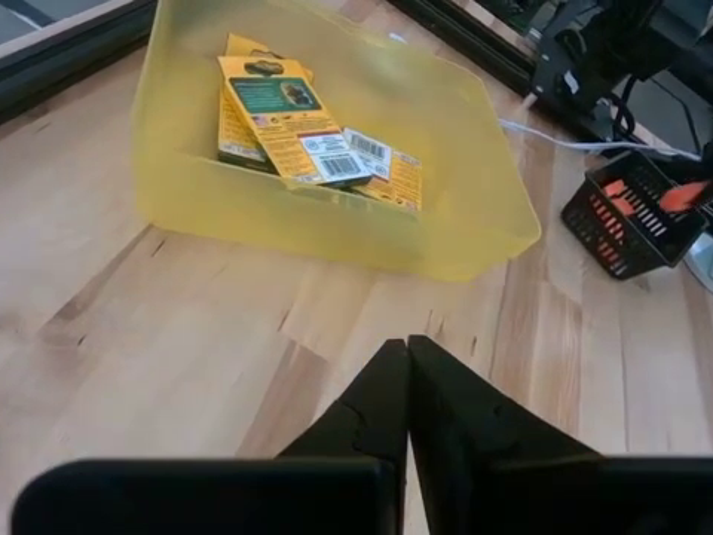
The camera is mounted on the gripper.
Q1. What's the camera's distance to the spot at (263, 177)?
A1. about 242 millimetres

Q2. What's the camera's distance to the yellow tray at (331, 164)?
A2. about 335 millimetres

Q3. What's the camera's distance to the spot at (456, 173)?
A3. about 414 millimetres

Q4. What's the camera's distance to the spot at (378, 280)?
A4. about 325 millimetres

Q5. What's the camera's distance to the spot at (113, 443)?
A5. about 205 millimetres

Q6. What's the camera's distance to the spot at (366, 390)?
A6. about 76 millimetres

